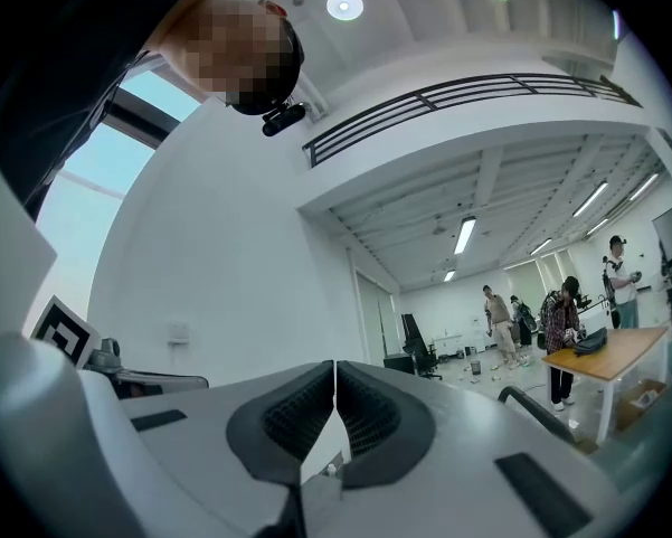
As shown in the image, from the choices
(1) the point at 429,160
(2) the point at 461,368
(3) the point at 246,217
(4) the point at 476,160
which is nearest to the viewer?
(3) the point at 246,217

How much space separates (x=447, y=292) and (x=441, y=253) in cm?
181.1

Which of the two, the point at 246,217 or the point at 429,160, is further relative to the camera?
the point at 429,160

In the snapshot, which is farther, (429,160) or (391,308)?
(391,308)

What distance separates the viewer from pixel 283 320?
1042 millimetres

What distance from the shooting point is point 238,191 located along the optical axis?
38.99 inches

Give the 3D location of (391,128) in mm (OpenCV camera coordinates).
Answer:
(496, -1275, 1238)

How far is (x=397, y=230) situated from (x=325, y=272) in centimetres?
147.7

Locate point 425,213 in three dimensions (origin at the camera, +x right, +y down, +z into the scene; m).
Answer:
(1.248, -0.795, 2.154)

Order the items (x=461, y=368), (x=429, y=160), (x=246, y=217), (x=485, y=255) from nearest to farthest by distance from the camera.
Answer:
(x=246, y=217)
(x=429, y=160)
(x=461, y=368)
(x=485, y=255)

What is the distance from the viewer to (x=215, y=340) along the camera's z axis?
0.638 m

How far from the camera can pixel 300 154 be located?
1981 millimetres

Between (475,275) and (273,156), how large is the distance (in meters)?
5.607

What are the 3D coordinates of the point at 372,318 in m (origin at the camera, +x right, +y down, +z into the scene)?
(0.730, 0.971, 3.199)

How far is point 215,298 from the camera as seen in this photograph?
70.6 cm

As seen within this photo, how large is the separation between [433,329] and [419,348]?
87.0 centimetres

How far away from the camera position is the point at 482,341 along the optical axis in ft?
12.083

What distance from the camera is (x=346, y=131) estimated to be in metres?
1.782

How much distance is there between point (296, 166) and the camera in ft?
5.928

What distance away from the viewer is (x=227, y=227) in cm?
86.7

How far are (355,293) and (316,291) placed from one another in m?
0.872

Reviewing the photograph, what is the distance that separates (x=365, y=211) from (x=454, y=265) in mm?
3520

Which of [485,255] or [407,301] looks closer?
[485,255]
